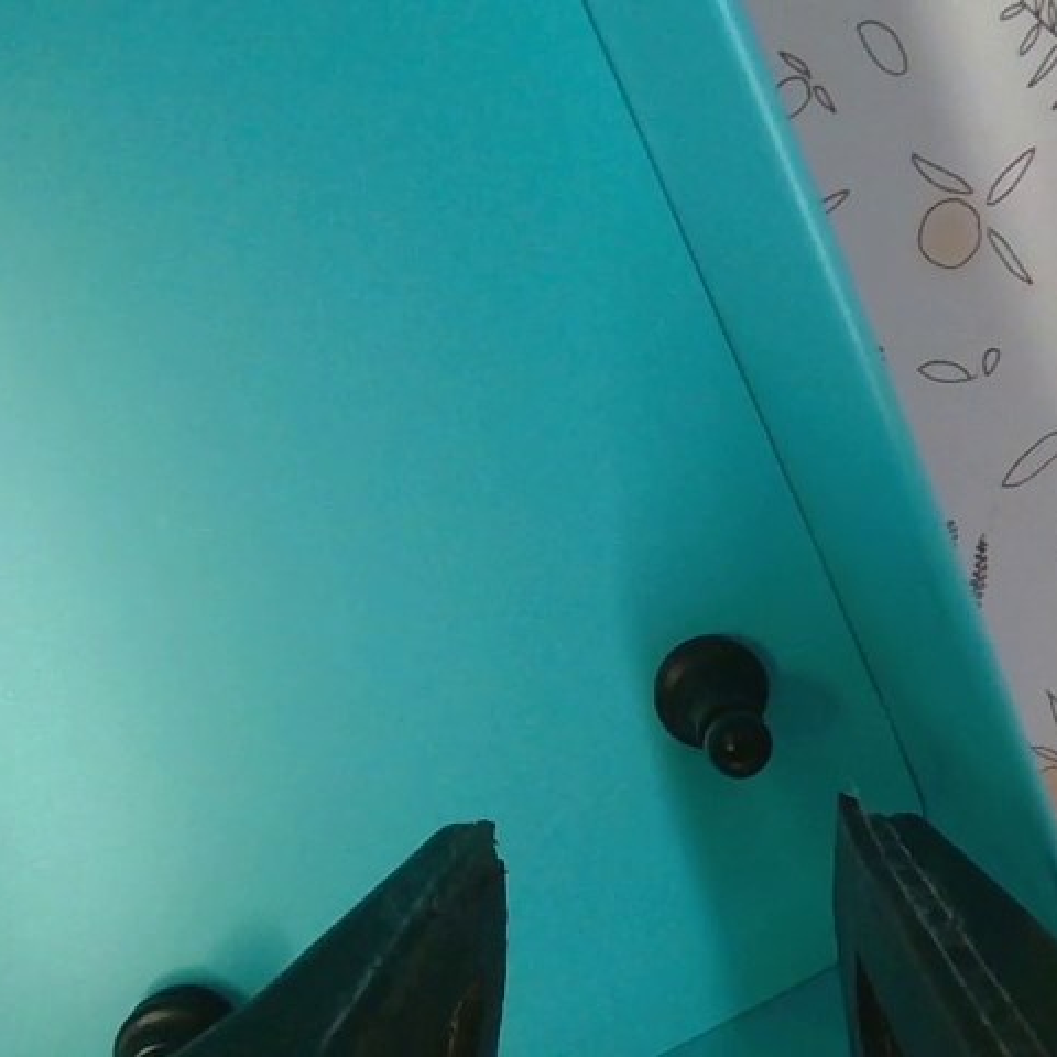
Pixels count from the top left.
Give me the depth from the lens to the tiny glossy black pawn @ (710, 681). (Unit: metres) Roughly 0.128 metres from the viewpoint.
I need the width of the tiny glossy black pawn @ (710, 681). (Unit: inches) Best guess: 0.6 inches.
